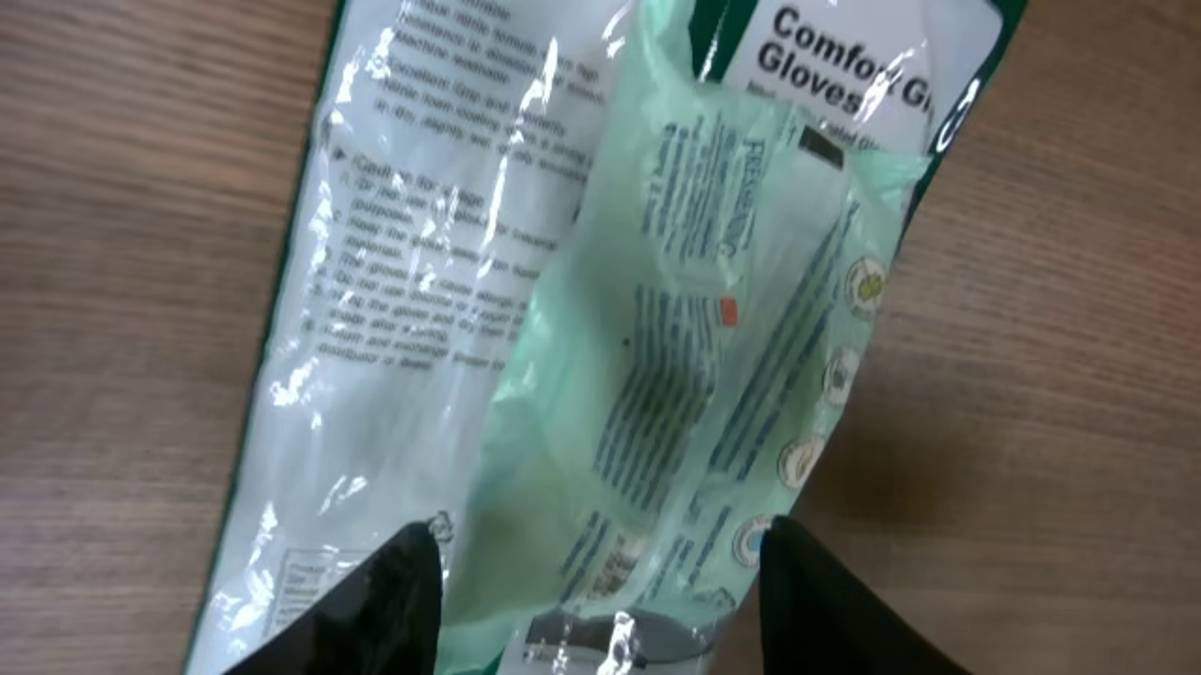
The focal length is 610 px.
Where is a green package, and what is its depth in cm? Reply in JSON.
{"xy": [668, 400], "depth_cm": 10.7}
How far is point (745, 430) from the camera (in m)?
0.118
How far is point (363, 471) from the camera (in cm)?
12.7
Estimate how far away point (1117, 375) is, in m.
0.198
